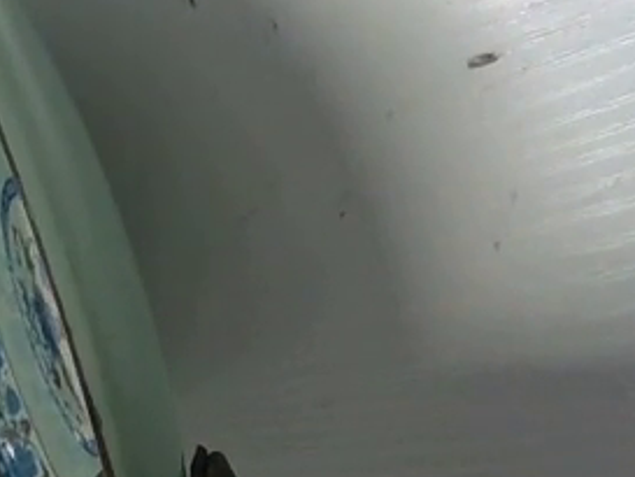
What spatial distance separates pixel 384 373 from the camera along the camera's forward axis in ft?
0.520

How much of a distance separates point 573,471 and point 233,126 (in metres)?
0.079

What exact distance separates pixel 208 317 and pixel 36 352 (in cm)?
4.0

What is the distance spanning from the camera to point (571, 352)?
14.0 cm

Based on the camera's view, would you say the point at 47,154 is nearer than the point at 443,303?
Yes

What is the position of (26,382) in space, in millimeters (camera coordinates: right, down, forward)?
(-64, 31, 193)

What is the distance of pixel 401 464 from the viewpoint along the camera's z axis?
16.3 cm

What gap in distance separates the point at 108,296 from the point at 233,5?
0.063 meters

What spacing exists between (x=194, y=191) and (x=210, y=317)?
0.082ft

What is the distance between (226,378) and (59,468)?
0.152 feet

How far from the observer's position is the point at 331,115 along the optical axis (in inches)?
5.86

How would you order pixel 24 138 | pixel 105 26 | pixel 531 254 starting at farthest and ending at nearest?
pixel 105 26, pixel 531 254, pixel 24 138

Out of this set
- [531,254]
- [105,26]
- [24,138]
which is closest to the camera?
[24,138]

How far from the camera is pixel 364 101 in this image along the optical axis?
145mm

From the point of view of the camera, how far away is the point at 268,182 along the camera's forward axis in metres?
0.156

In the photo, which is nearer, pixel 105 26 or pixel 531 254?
pixel 531 254

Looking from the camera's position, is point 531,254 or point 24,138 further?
point 531,254

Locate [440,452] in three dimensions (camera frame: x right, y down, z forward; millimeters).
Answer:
(21, 37, 158)

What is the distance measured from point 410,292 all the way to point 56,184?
0.065 meters

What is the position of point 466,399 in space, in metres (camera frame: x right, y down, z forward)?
(0.024, 0.027, 0.152)

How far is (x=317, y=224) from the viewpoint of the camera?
154mm

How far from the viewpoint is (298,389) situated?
0.168 meters

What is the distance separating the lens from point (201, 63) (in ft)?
0.513
